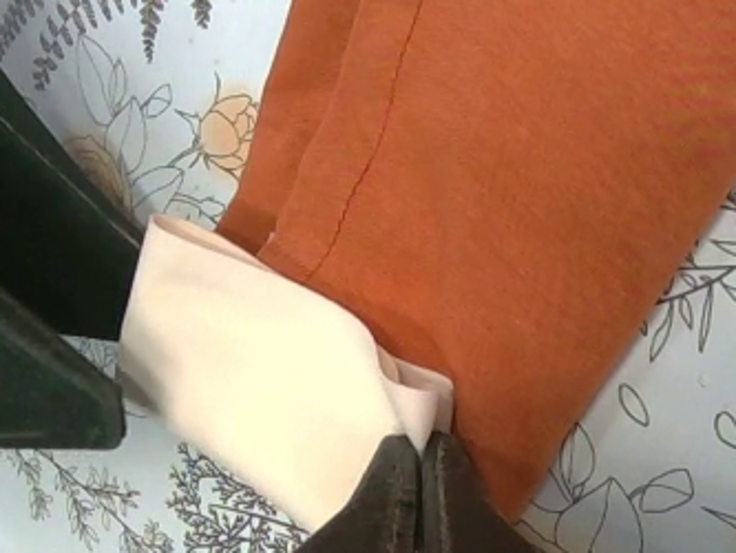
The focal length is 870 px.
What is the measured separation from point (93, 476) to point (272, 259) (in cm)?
9.3

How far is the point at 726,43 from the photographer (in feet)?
0.404

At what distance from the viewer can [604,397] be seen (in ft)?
0.457

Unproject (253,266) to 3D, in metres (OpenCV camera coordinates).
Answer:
(-0.021, -0.002, 0.162)

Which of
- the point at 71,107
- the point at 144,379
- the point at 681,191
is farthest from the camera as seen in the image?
the point at 71,107

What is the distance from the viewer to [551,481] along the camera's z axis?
145mm

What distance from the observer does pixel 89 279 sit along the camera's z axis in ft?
0.630

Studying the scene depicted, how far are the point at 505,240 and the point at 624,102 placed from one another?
28 millimetres

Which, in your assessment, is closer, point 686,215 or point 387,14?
point 686,215

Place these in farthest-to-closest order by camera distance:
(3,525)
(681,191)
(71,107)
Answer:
(3,525), (71,107), (681,191)

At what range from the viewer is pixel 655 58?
12.8cm

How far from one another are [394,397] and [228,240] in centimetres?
5.5

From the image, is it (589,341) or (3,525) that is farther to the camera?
(3,525)

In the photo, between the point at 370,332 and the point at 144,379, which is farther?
the point at 144,379

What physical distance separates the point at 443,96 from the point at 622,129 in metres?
0.033

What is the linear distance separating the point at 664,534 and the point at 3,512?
194mm

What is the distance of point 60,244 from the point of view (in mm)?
190

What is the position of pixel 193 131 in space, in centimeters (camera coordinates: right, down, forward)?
(-3.9, -3.2, 20.0)

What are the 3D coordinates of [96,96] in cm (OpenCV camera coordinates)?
(-6.6, -4.4, 22.2)

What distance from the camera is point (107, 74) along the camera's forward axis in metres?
0.219

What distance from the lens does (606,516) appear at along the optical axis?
0.455ft

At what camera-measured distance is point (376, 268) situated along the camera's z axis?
15.7cm

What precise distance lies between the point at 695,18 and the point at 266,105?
0.085 meters
